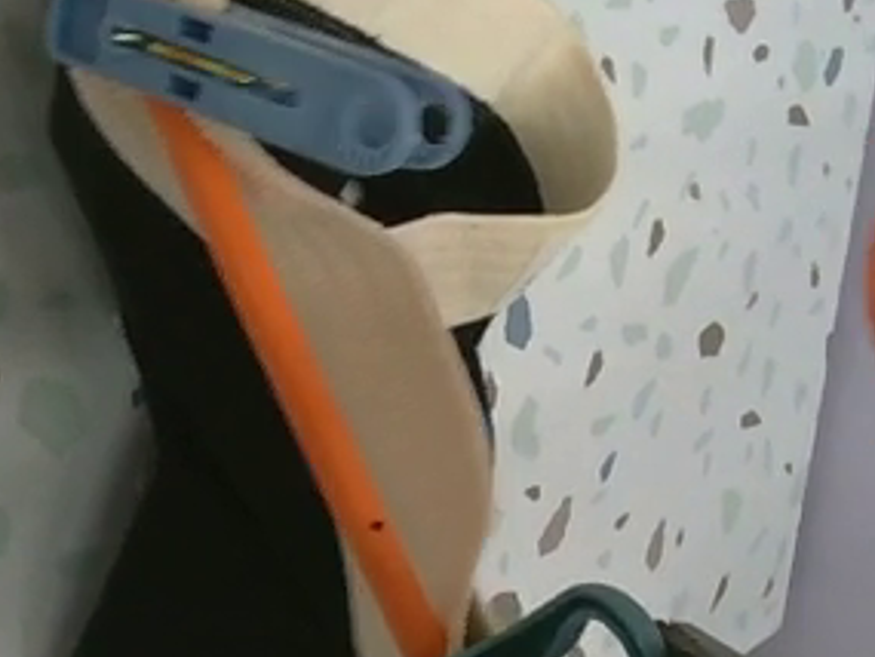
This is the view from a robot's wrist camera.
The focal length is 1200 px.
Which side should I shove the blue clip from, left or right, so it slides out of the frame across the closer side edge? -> right
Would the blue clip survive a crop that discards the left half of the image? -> no
